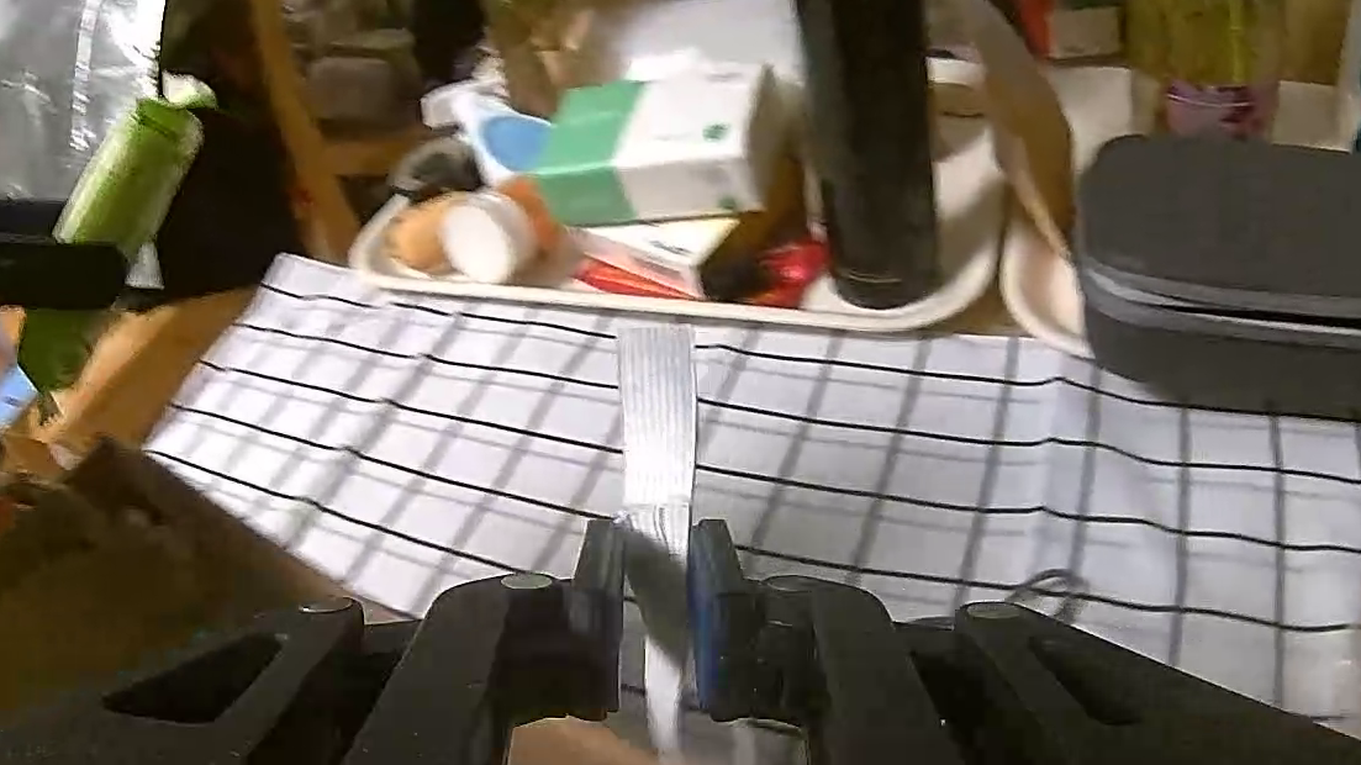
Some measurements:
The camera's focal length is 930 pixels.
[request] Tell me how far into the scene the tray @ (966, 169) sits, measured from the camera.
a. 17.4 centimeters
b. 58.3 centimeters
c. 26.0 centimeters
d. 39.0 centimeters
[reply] b. 58.3 centimeters
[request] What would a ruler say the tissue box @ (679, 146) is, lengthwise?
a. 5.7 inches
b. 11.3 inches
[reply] a. 5.7 inches
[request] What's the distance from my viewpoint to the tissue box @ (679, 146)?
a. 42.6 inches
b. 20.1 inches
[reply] b. 20.1 inches
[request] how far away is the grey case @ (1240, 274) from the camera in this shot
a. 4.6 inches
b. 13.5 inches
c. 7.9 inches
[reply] b. 13.5 inches
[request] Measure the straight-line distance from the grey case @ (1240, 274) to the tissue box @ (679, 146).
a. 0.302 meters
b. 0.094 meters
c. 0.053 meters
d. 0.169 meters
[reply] a. 0.302 meters
